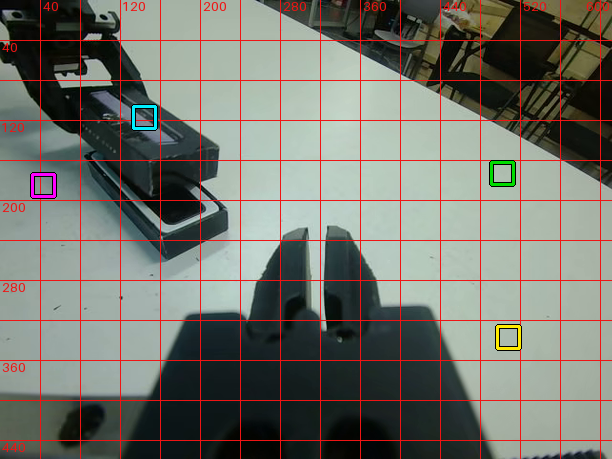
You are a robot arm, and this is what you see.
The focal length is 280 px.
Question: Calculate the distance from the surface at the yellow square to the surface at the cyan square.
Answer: 0.307 m

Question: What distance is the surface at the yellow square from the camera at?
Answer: 0.208 m

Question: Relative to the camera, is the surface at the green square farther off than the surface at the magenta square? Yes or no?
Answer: yes

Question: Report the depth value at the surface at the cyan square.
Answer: 0.200 m

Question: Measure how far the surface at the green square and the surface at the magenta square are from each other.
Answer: 0.485 m

